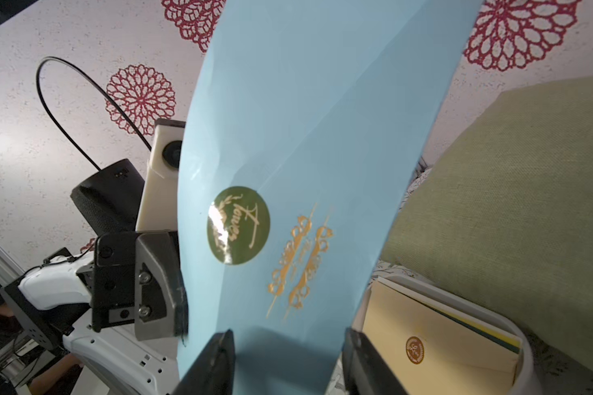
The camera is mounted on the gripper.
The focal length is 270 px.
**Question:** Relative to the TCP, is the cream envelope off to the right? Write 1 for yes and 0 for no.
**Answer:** 1

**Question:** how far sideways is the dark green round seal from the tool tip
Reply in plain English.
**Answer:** Roughly 2.0 cm to the left.

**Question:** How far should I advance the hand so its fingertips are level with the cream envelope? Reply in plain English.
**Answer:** About 14.4 cm along the axis.

